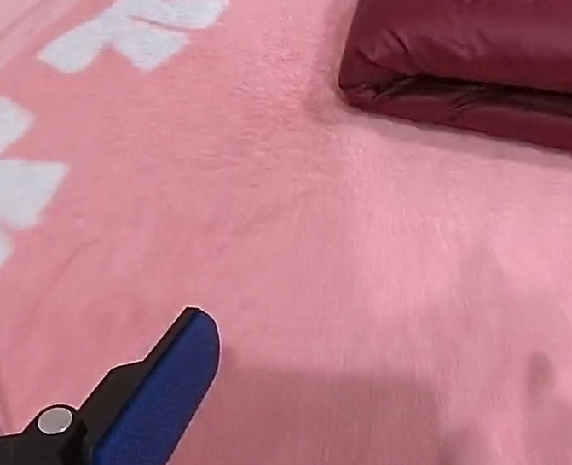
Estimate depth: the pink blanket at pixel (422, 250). About 19.6 centimeters.
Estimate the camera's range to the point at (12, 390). It's 19.6 centimeters away.
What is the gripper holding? Nothing
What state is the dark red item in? It is folded.
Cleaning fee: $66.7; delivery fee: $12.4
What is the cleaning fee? The cleaning fee is $66.7.
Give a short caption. Gripper above a pink fuzzy surface
